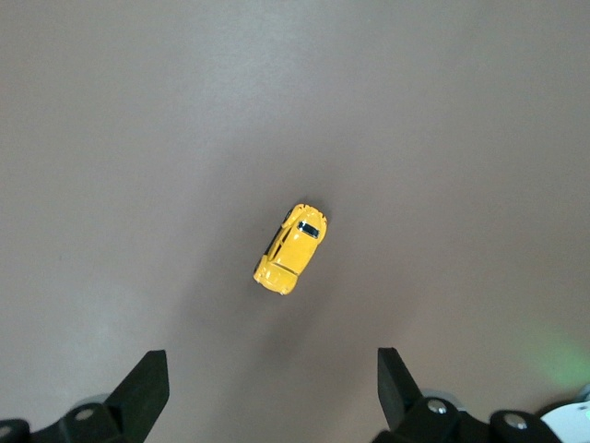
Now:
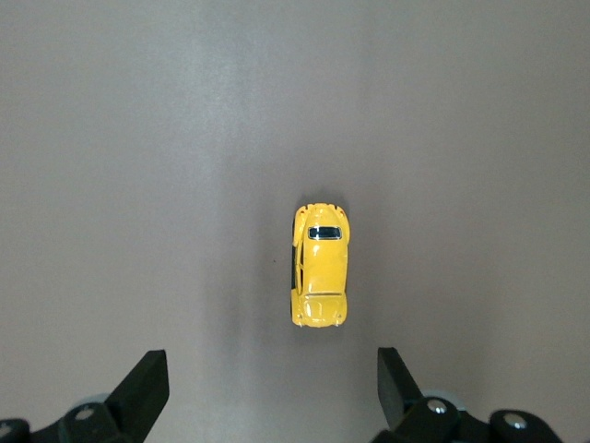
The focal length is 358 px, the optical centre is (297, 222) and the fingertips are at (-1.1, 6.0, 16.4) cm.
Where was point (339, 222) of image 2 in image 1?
[320, 227]
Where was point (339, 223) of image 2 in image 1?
[320, 228]
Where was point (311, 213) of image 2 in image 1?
[305, 212]
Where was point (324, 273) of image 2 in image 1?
[293, 255]
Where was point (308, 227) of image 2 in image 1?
[299, 220]
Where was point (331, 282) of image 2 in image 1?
[295, 263]
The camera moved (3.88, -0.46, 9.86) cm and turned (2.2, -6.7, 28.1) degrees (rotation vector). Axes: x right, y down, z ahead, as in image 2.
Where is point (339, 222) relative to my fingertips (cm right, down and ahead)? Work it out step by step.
Match in image 1: (320, 227)
Lens distortion: small
Without the rotation = (320, 227) rotated by (-2.2, 6.7, -28.1) degrees = (364, 219)
Disparity in x = 364 - 339 = 25 px
Pixels from centre = 364 - 297 = 67 px
Depth = (focal length * move right - pixels from centre * move ahead) / disparity = (358 * 3.88 - 67 * 9.86) / 25 = (1389.04 - 660.62) / 25 = 728.42 / 25 = 29.1 cm
Right of the camera = (x - centre x) * depth / focal length = (339 - 297) * 29.1 / 358 = 3.4 cm
Down from the camera = (y - centre y) * depth / focal length = (222 - 222) * 29.1 / 358 = 0.0 cm
From the fingertips = (right, down, depth) - fingertips = (3.4, 0.0, 29.1) - (-1.1, 6.0, 16.4) = (4.5, -6.0, 12.7) cm
Would closing now pinch that exact spot? no
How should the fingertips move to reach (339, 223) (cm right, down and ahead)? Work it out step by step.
Match in image 1: (320, 228)
Lens distortion: small
Without the rotation = (320, 228) rotated by (-2.2, 6.7, -28.1) degrees = (364, 220)
Disparity in x = 364 - 339 = 25 px
Pixels from centre = 364 - 297 = 67 px
Depth = (focal length * move right - pixels from centre * move ahead) / disparity = (358 * 3.88 - 67 * 9.86) / 25 = (1389.04 - 660.62) / 25 = 728.42 / 25 = 29.1 cm
Right of the camera = (x - centre x) * depth / focal length = (339 - 297) * 29.1 / 358 = 3.4 cm
Down from the camera = (y - centre y) * depth / focal length = (223 - 222) * 29.1 / 358 = 0.1 cm
From the fingertips = (right, down, depth) - fingertips = (3.4, 0.1, 29.1) - (-1.1, 6.0, 16.4) = (4.5, -5.9, 12.7) cm
Would closing now pinch that exact spot? no
